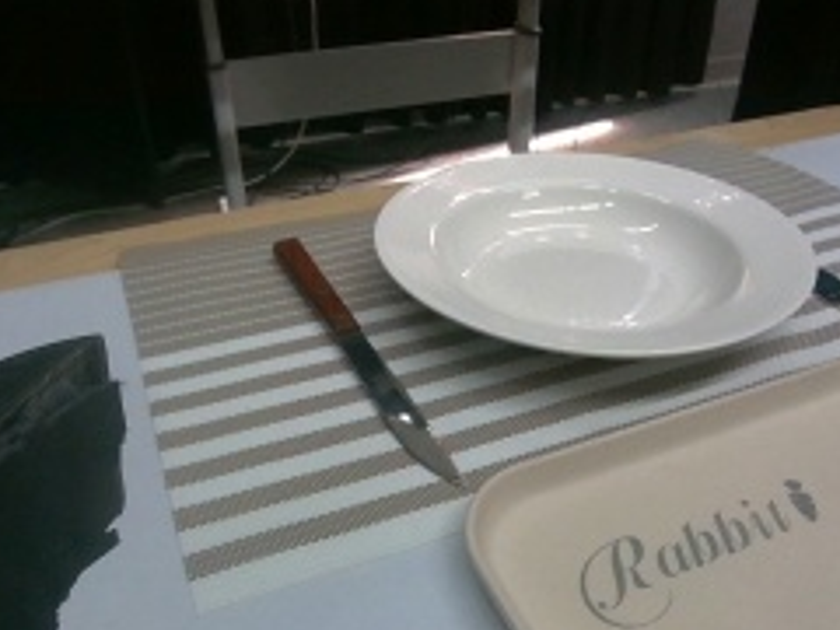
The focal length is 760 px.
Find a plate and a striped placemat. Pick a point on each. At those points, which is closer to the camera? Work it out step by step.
Plate: at (596, 257), depth ≈ 41.9 cm
Striped placemat: at (299, 491), depth ≈ 28.4 cm
Depths: 28.4 < 41.9
Closer to the camera: striped placemat
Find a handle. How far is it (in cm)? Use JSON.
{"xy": [302, 274], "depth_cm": 40.1}
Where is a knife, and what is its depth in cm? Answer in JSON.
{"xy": [400, 418], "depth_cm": 31.6}
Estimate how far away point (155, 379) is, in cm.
34.2
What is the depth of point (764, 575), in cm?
24.9
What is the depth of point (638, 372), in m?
0.344
